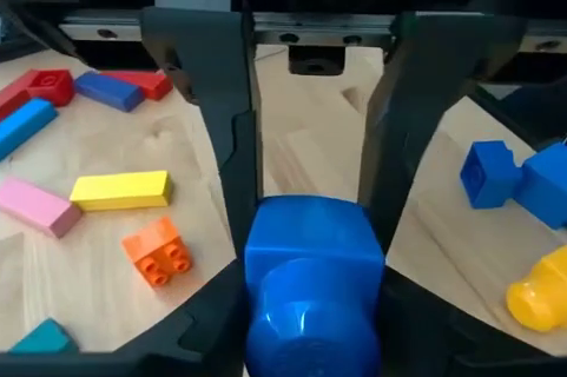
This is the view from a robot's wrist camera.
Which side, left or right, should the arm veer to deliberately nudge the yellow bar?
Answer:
left
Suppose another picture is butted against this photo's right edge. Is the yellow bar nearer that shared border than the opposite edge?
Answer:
no
